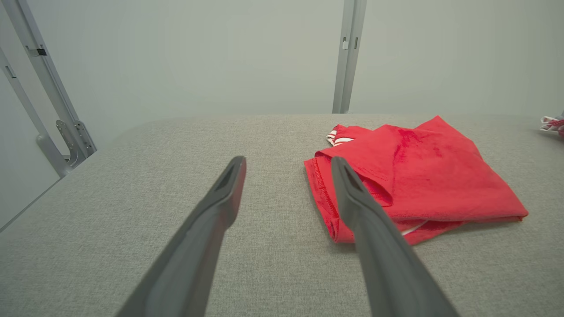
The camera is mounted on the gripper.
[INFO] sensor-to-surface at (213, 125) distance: 0.447 m.
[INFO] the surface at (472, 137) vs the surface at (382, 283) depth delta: 0.325 m.
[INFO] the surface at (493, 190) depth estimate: 0.226 m.
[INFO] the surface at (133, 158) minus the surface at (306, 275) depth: 0.158 m.
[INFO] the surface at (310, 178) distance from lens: 0.268 m.
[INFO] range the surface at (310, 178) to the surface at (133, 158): 0.296 m.
